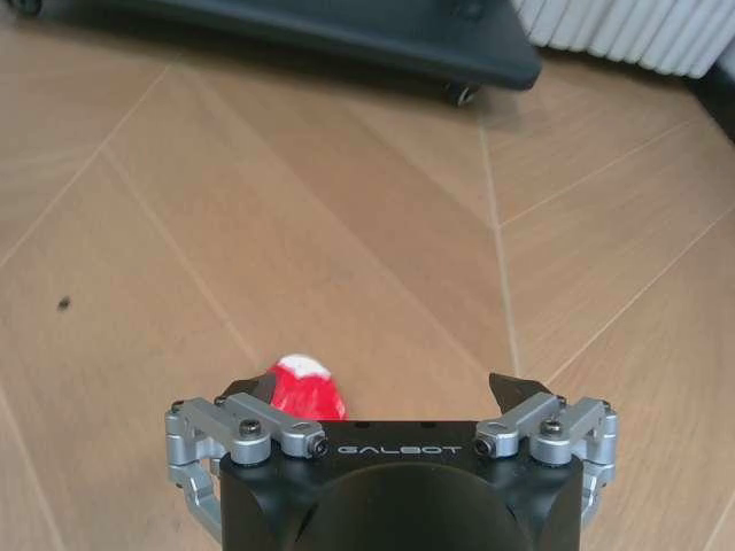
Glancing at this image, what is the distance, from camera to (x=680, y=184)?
0.613 meters

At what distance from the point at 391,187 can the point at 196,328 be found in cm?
26.0

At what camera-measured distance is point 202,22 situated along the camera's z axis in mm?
498

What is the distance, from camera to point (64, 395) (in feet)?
0.991

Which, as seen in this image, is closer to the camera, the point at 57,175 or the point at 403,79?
the point at 57,175

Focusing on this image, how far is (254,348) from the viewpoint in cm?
34.9

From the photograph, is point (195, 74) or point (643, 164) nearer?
point (195, 74)

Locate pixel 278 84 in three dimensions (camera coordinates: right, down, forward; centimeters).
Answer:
(-10.9, -25.9, 58.7)

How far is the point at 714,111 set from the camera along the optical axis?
74.7 cm

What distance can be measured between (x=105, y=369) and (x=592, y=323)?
1.383ft

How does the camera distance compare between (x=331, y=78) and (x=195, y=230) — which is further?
(x=331, y=78)

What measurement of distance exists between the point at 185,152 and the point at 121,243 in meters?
0.138

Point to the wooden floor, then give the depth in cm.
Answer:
(288, 207), 45.1 cm

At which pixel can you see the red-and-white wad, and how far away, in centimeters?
(301, 389), 30.0 centimeters

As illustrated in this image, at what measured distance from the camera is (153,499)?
275 millimetres

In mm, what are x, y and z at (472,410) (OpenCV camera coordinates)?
(87, 102, 353)

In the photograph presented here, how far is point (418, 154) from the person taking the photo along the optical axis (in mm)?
546

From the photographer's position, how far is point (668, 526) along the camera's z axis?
322mm

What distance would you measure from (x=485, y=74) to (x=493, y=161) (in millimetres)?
104
